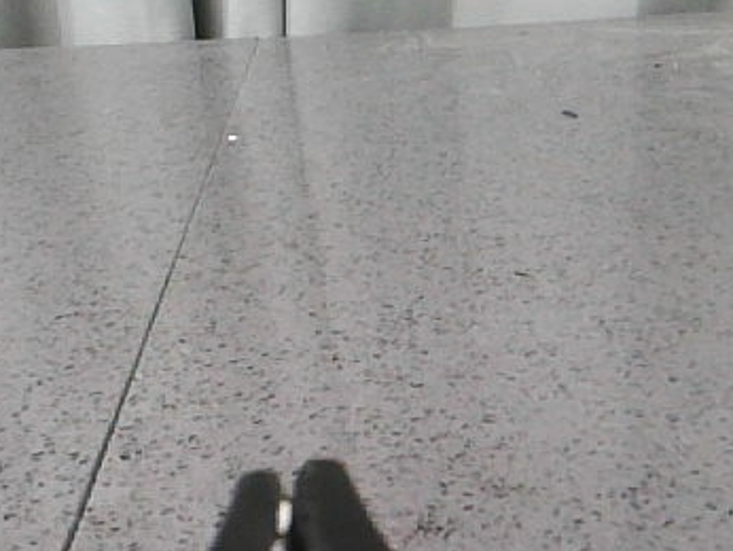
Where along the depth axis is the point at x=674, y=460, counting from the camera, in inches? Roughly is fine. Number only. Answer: 10
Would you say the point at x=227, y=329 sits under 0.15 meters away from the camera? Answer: no
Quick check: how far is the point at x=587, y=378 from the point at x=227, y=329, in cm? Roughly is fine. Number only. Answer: 11
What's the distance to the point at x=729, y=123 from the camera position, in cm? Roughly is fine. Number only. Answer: 49
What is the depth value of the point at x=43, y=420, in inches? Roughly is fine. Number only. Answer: 11
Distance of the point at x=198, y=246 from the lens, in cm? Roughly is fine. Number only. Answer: 39
